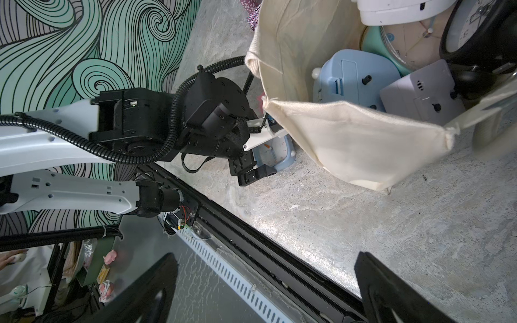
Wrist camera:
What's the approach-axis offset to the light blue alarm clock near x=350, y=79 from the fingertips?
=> Approx. 13.4 cm.
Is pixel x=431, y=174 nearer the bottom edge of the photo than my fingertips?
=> No.
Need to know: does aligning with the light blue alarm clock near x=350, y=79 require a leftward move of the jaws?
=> No.
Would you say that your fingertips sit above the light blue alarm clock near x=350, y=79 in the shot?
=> No.
